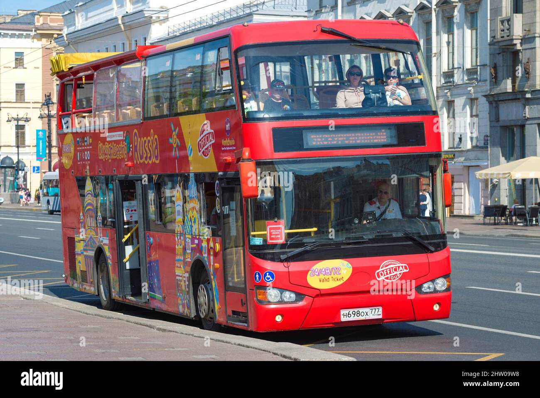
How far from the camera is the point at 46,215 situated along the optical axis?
199 ft

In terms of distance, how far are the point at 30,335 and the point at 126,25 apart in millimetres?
61478

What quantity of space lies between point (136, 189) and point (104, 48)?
2425 inches

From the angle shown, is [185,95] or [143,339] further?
[185,95]

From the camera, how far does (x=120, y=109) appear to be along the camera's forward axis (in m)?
15.2

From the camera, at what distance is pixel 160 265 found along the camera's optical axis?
45.8 feet

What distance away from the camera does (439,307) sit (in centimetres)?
1113

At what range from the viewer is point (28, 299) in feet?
51.7

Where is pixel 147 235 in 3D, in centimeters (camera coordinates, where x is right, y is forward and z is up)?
(-190, 1448, -56)

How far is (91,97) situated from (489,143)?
106 feet

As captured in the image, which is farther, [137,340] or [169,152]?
[169,152]

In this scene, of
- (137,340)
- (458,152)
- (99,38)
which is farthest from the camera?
(99,38)

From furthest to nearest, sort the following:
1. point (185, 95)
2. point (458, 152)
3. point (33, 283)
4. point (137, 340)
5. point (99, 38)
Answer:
point (99, 38) > point (458, 152) > point (33, 283) > point (185, 95) > point (137, 340)

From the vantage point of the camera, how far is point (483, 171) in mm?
39125

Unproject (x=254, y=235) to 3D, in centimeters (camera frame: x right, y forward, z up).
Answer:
(-18, 1072, -41)

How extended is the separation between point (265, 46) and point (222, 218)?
2.19 m

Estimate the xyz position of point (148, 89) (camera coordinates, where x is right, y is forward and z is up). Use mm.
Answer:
(-1824, 13992, 1640)

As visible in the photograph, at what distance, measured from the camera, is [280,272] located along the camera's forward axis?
1061cm

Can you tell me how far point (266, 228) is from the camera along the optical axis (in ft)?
35.0

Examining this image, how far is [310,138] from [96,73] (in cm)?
675

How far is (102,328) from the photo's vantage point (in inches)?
467

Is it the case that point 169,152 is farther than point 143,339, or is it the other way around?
point 169,152
